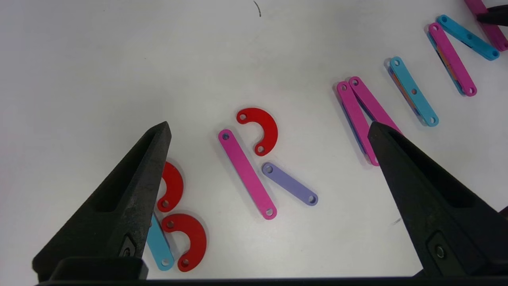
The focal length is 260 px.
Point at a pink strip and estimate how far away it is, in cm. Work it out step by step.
Location: (228, 141)
Opposite edges: (222, 130), (272, 218)
Size in pixels = √((272 − 222)² + (218 − 130)²) = 101 px
Real size ≈ 13.2 cm
Distance = focal length × real size ÷ size in pixels = 260 × 13.2 ÷ 101 = 34.0 cm
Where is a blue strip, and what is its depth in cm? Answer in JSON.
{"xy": [452, 28], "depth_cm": 40.6}
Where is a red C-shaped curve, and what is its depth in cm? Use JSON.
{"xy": [253, 114], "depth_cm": 35.5}
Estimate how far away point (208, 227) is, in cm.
33.1
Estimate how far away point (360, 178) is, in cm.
36.4
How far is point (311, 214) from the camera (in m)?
0.349
